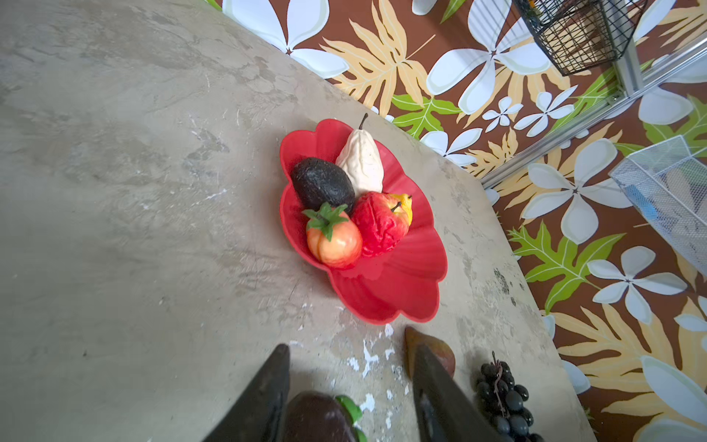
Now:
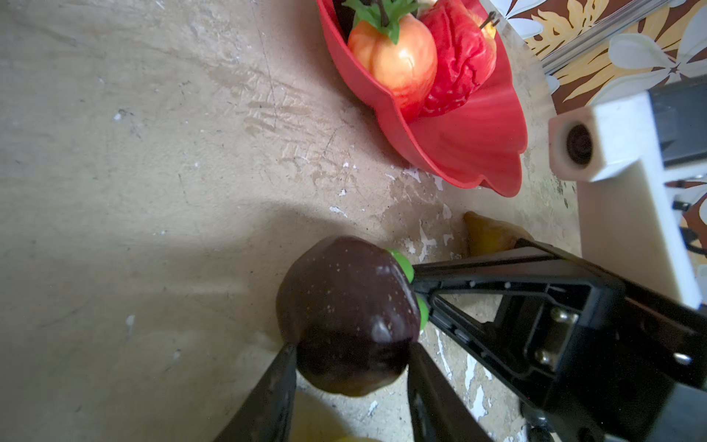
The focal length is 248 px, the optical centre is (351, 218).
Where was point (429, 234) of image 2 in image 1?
[372, 352]
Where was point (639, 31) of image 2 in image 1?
[545, 162]
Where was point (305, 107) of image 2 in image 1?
[277, 268]
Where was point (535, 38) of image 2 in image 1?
[472, 165]
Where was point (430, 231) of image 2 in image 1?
[373, 348]
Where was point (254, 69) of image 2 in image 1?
[245, 250]
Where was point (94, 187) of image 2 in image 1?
[142, 351]
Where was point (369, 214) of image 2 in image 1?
[321, 341]
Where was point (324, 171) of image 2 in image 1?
[288, 313]
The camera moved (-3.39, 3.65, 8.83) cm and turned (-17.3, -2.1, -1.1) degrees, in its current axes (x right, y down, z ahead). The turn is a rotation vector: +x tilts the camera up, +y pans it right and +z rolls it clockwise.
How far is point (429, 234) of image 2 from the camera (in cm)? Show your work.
Same point in image 1: (372, 352)
Lens distortion: small, but non-square pixels can throw off triangulation
Depth by eye ~ 20.5 cm
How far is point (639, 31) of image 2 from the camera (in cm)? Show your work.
Same point in image 1: (545, 162)
Lens distortion: small, but non-square pixels can throw off triangulation
Depth by eye ~ 55.8 cm
